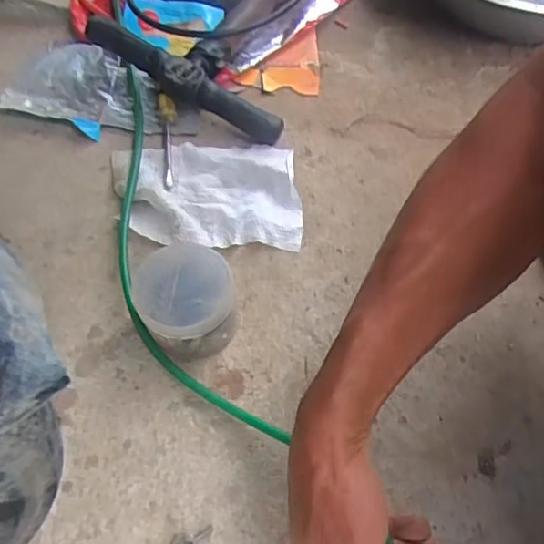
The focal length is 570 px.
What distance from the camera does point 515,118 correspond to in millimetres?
320

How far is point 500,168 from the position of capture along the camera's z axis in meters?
0.317

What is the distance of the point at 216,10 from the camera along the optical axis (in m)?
0.749

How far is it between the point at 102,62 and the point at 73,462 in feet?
1.577

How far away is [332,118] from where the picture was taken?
0.679 metres

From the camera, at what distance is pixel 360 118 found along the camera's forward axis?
0.677 meters

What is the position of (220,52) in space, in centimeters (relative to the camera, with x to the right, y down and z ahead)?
(-5.8, -25.1, 67.1)

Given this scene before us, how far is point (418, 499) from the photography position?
445 millimetres

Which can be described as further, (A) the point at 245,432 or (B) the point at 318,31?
(B) the point at 318,31

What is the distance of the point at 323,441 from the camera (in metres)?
0.325

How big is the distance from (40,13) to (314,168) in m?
0.428

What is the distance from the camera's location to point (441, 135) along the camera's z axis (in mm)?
665

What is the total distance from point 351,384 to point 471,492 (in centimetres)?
21.0

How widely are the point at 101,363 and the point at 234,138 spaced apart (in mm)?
292

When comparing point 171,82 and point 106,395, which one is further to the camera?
point 171,82

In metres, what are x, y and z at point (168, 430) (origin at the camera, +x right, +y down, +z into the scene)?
(-0.087, 0.135, 0.480)

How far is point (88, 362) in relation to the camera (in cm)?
51.8

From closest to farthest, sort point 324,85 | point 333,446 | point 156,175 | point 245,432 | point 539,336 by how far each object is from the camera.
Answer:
1. point 333,446
2. point 245,432
3. point 539,336
4. point 156,175
5. point 324,85

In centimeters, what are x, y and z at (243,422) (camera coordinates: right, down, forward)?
(-2.4, 12.8, 47.6)

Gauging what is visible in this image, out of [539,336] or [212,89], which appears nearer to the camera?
[539,336]

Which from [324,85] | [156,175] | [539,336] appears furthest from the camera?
[324,85]

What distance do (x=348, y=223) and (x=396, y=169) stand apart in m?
0.093

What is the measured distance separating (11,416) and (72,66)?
61.3 cm
